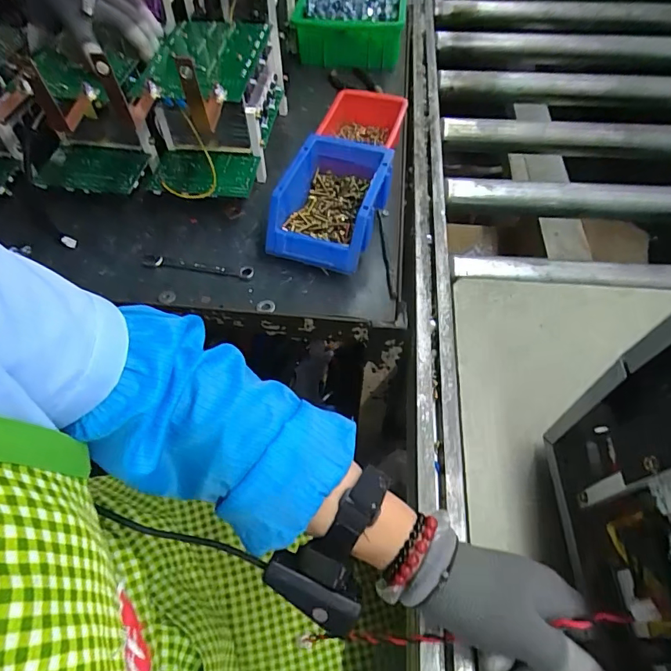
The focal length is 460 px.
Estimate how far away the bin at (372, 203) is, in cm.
53.4
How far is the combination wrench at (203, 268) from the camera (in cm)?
53.4
